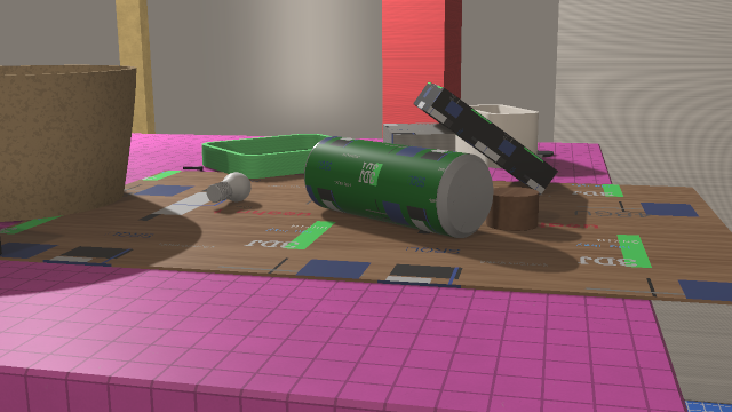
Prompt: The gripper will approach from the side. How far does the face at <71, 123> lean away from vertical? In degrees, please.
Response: 9 deg.

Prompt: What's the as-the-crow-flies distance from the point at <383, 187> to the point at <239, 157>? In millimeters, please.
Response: 243 mm.

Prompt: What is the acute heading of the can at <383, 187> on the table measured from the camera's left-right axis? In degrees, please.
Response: 46 deg.

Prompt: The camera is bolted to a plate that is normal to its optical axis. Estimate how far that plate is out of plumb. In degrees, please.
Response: 12 deg.

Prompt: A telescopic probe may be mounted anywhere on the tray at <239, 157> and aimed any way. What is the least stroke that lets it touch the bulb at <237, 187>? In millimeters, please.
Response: 89 mm.

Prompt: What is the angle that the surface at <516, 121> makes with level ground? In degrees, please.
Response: 90 deg.

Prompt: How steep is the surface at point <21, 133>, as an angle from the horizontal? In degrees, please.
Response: 81 deg.

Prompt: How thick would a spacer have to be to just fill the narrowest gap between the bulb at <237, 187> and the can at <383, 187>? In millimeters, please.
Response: 58 mm.

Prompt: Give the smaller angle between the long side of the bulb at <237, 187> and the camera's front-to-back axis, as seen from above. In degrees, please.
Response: 26 deg.

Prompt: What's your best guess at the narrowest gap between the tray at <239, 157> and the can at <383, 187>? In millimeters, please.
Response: 137 mm.

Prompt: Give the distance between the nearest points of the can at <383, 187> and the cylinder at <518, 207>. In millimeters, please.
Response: 5 mm.

